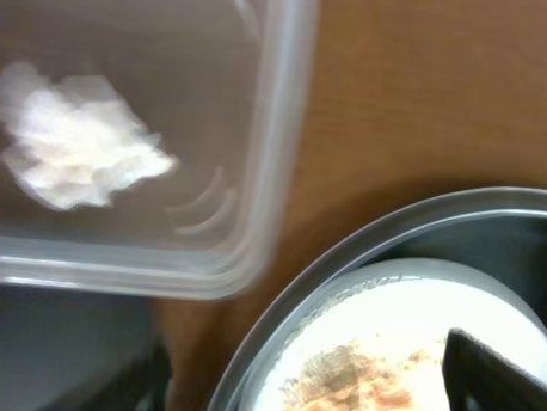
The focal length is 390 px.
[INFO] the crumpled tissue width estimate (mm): 87
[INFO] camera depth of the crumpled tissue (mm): 201
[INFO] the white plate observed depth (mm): 211
